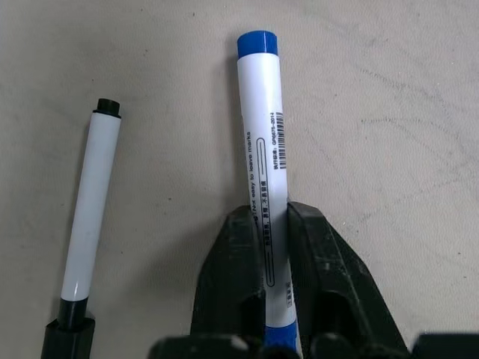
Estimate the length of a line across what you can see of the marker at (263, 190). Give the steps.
Real span ≈ 1.2 cm
Opposite edges: (249, 192), (286, 189)
Span in the image = √((286 − 249)² + (192 − 189)²) = 37 px
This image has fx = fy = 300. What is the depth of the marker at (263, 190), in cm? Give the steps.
Depth = focal length × real span ÷ span in the image = 300 × 1.2 ÷ 37 = 9.7 cm
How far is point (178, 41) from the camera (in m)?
0.104
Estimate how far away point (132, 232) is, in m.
0.109
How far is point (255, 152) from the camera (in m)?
0.092
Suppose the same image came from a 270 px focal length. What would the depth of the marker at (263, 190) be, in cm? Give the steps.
Depth = focal length × real span ÷ span in the image = 270 × 1.2 ÷ 37 = 8.8 cm
